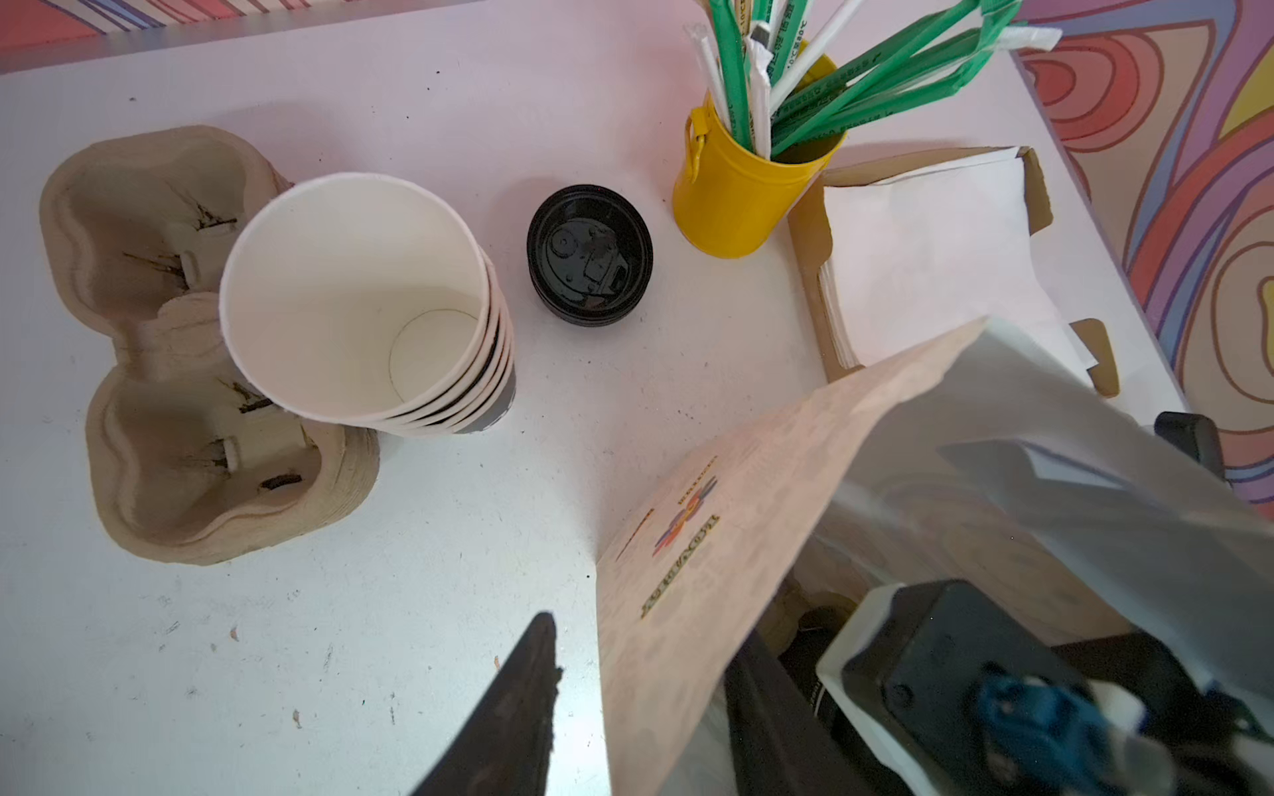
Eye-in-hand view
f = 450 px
How wide does the hand have to open to take the black lid?
=> 9.0cm
